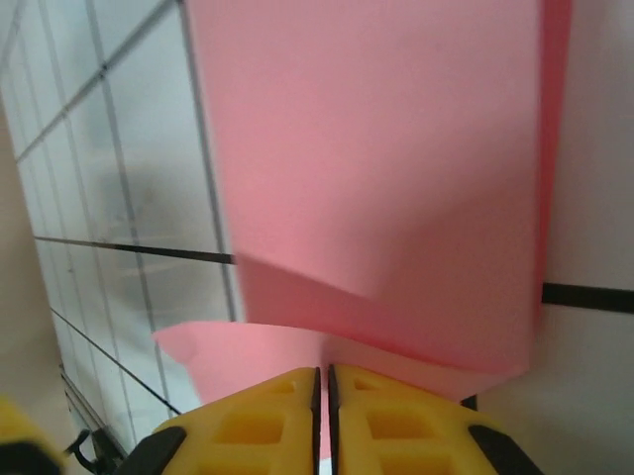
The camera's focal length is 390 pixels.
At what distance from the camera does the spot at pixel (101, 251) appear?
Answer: 28.9 cm
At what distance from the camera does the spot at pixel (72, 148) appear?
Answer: 29.2 cm
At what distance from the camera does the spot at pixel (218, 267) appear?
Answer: 16.1 cm
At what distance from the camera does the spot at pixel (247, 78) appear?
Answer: 12.3 cm
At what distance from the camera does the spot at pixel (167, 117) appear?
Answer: 16.8 cm
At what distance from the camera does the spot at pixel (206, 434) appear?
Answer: 6.1 cm
